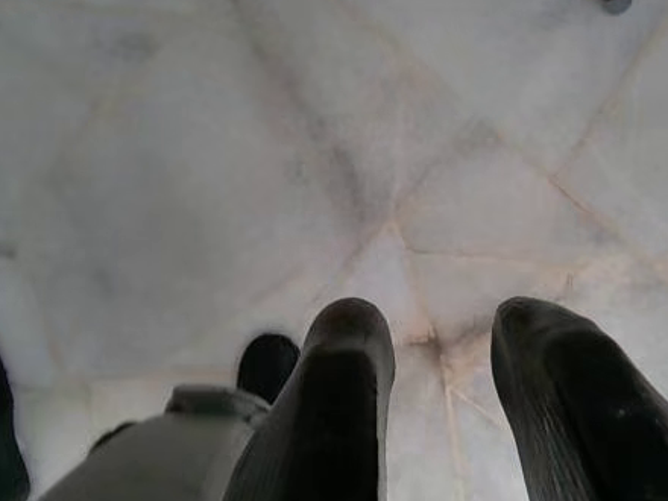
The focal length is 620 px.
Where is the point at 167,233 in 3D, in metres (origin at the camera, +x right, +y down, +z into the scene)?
(-0.178, -0.018, 0.676)

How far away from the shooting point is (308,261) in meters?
0.672

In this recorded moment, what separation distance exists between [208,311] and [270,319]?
67 mm

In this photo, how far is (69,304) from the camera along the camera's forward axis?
0.669 m

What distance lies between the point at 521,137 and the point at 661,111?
0.544 ft

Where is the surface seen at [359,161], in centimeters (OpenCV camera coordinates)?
(2.9, -9.7, 68.0)

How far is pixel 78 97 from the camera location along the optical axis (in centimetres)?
69.0

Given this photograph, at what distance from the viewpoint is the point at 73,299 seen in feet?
2.196

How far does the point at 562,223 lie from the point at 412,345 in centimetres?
21.6

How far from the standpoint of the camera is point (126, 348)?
664 mm

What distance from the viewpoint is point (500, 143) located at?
678 mm

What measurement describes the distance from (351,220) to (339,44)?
7.76 inches

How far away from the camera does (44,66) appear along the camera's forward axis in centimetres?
69.4

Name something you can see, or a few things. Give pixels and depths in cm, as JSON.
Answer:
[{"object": "white marble floor", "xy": [164, 117], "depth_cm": 68.7}]

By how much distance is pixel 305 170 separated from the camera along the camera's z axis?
0.680 meters
